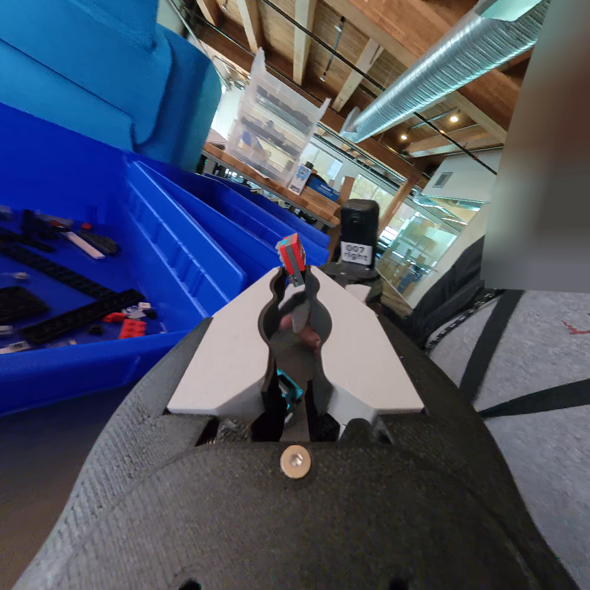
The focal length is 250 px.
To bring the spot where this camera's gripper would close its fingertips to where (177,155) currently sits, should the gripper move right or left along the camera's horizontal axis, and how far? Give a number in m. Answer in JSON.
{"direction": "left", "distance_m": 0.198}

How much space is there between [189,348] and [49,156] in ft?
1.135

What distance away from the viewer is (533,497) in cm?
17.9

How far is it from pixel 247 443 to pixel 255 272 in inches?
10.27

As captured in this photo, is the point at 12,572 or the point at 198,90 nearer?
the point at 12,572

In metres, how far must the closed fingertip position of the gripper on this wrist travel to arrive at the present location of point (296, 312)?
0.115

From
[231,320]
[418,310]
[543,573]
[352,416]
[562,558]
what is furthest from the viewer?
[418,310]

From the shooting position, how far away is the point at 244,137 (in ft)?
4.636

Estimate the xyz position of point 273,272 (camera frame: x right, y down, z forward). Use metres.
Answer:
(-0.011, -0.011, 0.124)

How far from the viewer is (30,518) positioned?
0.365 ft

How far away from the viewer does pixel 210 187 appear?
49.8cm

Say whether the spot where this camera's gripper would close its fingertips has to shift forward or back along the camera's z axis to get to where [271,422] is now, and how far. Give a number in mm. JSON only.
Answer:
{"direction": "forward", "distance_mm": 49}

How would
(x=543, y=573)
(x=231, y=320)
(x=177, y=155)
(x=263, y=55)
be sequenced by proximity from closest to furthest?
1. (x=543, y=573)
2. (x=231, y=320)
3. (x=177, y=155)
4. (x=263, y=55)

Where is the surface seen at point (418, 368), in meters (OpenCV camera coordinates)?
(0.037, 0.022, 0.074)

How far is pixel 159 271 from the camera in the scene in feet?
0.824

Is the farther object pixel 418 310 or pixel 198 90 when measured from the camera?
pixel 418 310

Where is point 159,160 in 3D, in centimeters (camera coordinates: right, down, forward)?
(-22.0, -21.8, 40.1)

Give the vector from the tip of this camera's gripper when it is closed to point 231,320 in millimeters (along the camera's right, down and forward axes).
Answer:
(-24, 26, -59)

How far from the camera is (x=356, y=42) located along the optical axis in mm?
3983

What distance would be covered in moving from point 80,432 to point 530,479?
308 millimetres

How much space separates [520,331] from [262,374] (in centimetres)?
28.6

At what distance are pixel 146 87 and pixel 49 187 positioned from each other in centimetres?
19.3

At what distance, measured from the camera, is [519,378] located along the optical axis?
0.719 feet

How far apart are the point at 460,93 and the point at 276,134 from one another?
291.7cm

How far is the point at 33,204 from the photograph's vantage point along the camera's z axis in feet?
0.926

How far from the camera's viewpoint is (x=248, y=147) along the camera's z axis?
4.684 feet

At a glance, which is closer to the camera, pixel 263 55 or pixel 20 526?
pixel 20 526
